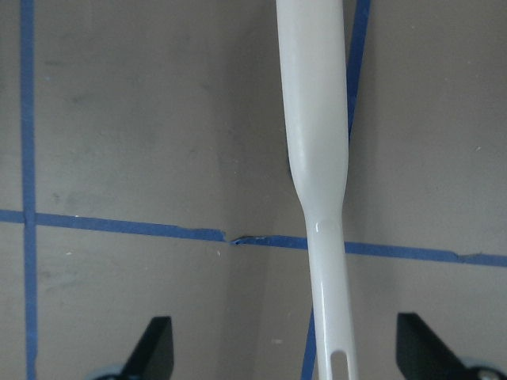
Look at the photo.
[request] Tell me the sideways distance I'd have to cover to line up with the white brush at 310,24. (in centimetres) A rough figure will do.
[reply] 2 cm to the right
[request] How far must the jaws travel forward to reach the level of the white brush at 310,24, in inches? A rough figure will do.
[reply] 3 in
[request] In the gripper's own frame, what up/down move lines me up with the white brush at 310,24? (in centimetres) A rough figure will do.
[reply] 15 cm up
